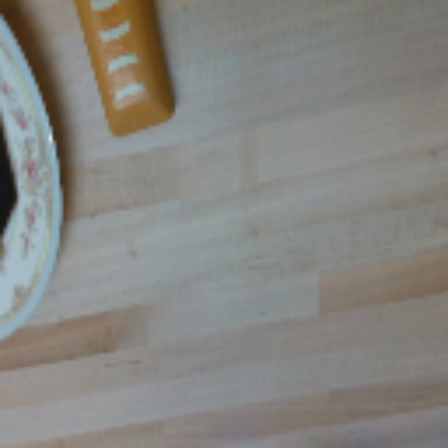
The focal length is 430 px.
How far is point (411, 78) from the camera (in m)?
0.339
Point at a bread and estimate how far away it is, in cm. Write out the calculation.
Position in the image: (127, 68)
Edges: (97, 68), (161, 51)
Size in pixels = √((161 − 97)² + (68 − 51)²) = 66 px
Physical size ≈ 4.7 cm
Distance = focal length × physical size ÷ size in pixels = 430 × 4.7 ÷ 66 = 30.6 cm
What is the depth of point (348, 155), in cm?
36.0
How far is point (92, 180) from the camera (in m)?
0.369
